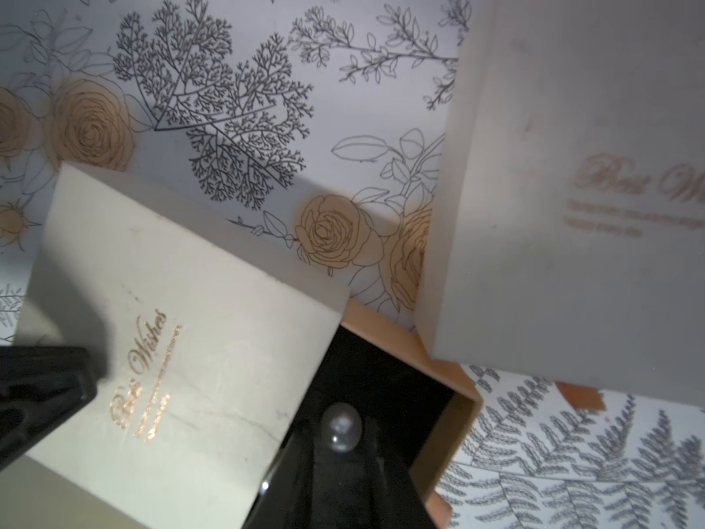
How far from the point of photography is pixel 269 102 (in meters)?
0.111

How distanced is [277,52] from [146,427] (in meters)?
0.129

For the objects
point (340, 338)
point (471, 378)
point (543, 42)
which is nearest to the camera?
point (543, 42)

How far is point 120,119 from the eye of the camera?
115 millimetres

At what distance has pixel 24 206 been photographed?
0.396ft

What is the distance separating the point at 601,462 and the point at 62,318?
0.658ft

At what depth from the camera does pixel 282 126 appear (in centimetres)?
11.2

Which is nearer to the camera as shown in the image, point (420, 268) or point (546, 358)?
point (546, 358)

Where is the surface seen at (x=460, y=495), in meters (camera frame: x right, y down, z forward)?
(0.044, 0.090, 0.126)

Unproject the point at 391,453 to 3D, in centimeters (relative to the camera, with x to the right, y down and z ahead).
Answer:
(1.0, 4.7, 7.9)

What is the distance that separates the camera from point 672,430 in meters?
0.118

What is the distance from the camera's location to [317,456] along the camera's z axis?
0.344ft

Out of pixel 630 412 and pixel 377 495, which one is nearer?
pixel 377 495

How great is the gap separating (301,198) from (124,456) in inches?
4.02

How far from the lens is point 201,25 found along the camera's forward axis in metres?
0.109

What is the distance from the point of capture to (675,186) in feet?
0.246

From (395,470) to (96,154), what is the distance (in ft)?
0.503
